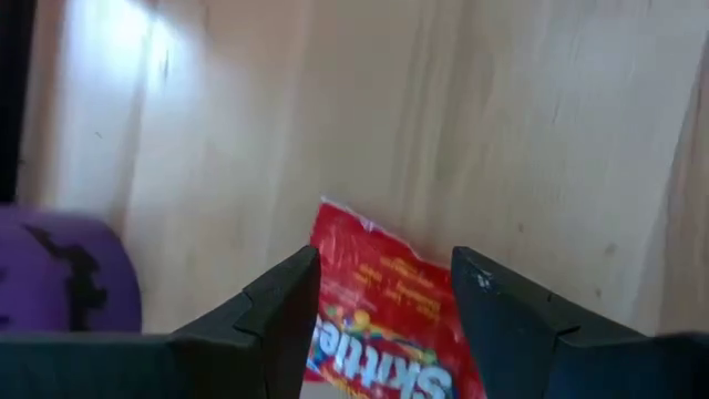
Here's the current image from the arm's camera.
Taking depth into account, the red candy packet seen at 382,305 and the purple bucket seen at 61,272 are 13.9 cm apart.
Comparing the purple bucket seen at 61,272 with the spot at pixel 583,232, the nearer to the camera is the spot at pixel 583,232.
Between the spot at pixel 224,27 and the red candy packet seen at 382,305, the one more in the foreground is the red candy packet seen at 382,305.
